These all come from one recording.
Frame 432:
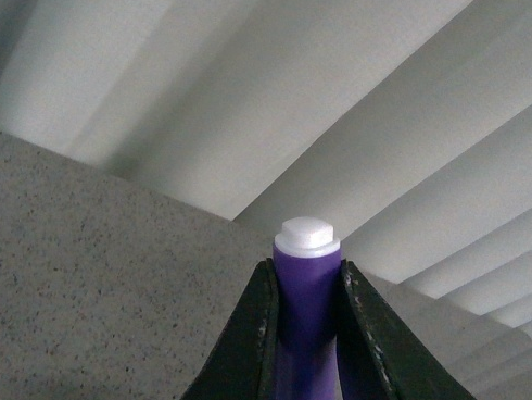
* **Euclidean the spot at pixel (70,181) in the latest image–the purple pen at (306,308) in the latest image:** 275 millimetres
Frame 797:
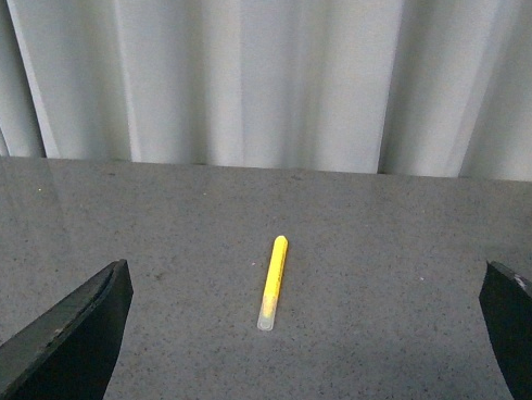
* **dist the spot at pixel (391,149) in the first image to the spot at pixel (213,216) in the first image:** 181 millimetres
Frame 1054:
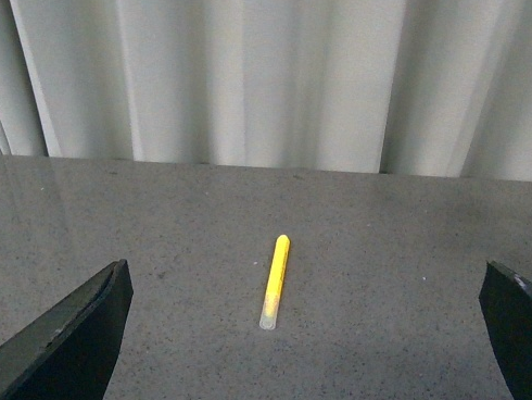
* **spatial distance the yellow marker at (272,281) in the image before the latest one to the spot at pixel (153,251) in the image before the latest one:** 148 millimetres
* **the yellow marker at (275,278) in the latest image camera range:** 462 millimetres
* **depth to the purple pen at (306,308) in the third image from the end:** 89 millimetres
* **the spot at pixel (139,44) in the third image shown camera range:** 575 millimetres
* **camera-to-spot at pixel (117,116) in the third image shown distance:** 676 millimetres
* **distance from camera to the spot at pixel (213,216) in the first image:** 412 millimetres
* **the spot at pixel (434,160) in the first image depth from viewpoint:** 413 millimetres
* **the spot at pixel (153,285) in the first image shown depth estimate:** 310 millimetres
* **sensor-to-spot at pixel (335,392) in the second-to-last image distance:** 365 millimetres
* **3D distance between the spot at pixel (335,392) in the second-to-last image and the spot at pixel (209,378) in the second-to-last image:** 107 millimetres
